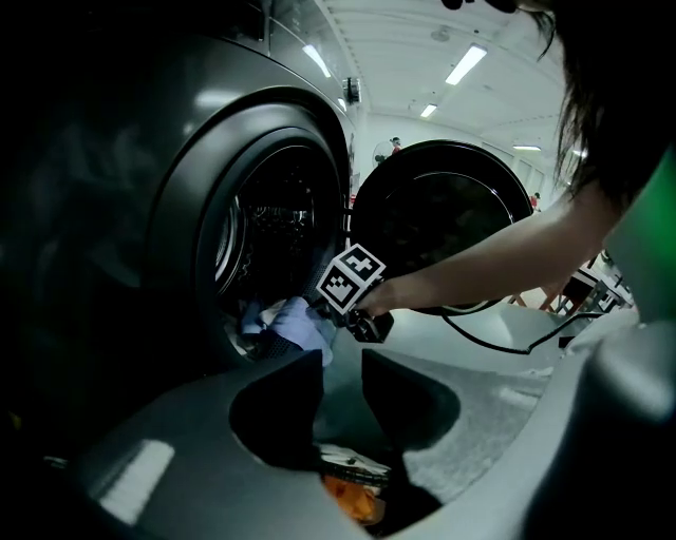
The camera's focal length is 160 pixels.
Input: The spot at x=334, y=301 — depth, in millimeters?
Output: It's about 249 mm away.
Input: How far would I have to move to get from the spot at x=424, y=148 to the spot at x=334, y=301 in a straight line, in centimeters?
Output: ~34 cm
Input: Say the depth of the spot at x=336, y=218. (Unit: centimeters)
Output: Estimated at 41 cm.
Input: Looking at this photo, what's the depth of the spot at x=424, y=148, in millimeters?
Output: It's roughly 245 mm from the lens.
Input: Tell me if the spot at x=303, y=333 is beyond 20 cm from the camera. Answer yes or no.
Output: Yes
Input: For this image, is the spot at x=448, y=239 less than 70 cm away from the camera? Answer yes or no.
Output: Yes
